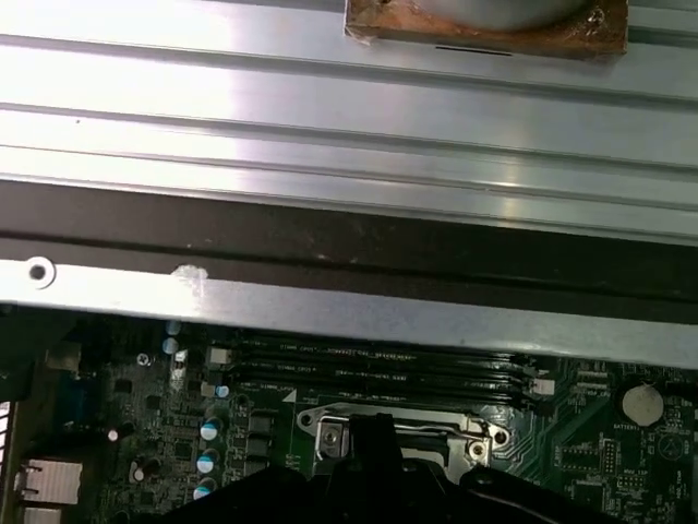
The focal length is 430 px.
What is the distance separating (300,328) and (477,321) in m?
0.026

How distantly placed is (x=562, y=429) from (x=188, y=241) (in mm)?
211

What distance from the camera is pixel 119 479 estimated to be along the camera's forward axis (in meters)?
0.205

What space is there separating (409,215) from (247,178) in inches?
3.78

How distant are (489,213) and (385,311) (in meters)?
0.204

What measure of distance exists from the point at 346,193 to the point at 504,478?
0.176m

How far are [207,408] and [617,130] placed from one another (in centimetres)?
26.9

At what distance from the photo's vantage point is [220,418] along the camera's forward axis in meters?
0.208

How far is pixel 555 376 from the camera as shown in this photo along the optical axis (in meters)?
0.211

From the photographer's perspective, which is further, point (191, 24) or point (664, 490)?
point (191, 24)

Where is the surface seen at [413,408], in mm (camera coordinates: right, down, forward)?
(32, 68, 208)

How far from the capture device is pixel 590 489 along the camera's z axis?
0.208 m

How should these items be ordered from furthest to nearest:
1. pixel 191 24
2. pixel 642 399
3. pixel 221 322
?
pixel 191 24 > pixel 642 399 > pixel 221 322

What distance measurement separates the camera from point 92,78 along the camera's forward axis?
0.804 feet

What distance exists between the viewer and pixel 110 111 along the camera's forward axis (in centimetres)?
24.6

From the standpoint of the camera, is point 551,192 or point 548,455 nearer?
point 548,455

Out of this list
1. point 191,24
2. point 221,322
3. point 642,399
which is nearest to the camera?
point 221,322

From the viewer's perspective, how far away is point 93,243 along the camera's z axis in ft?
0.211

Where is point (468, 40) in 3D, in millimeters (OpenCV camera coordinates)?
(68, -126, 240)

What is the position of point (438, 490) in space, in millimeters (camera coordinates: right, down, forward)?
(21, 52, 100)

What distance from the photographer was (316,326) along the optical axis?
0.210 feet

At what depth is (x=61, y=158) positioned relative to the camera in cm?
24.7

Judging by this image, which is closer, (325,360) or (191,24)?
(325,360)
